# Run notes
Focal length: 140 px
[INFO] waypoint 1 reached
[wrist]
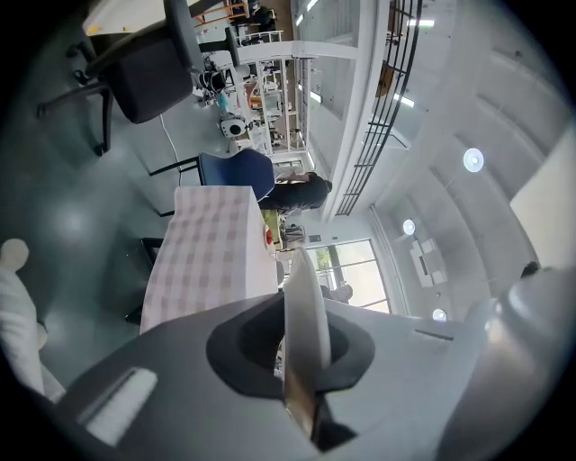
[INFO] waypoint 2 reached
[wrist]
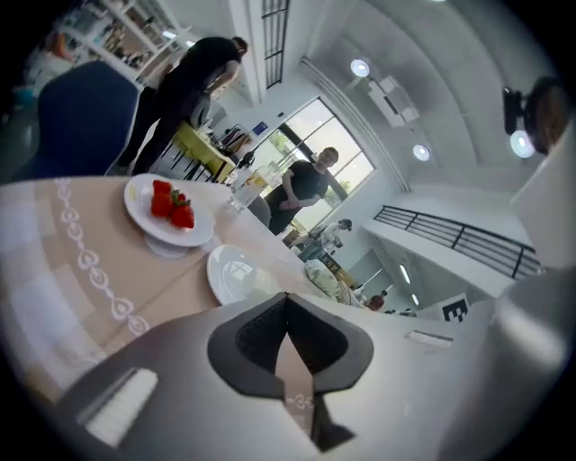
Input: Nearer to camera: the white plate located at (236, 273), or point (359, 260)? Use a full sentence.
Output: Of the white plate located at (236, 273) and point (359, 260), the camera is closer to the white plate located at (236, 273).
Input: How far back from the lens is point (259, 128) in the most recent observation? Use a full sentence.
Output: The picture puts point (259, 128) in the most recent observation at a depth of 11.4 feet.
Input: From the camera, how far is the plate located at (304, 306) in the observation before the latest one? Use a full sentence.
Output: The depth at the plate located at (304, 306) in the observation before the latest one is 0.3 feet.
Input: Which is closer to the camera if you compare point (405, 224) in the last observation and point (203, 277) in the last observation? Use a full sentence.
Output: Between point (405, 224) in the last observation and point (203, 277) in the last observation, the one closer to the camera is point (203, 277) in the last observation.
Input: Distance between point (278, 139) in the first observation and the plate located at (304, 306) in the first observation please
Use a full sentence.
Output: The direct distance between point (278, 139) in the first observation and the plate located at (304, 306) in the first observation works out to 11.1 feet.
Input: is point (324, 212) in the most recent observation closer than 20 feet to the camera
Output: Yes.
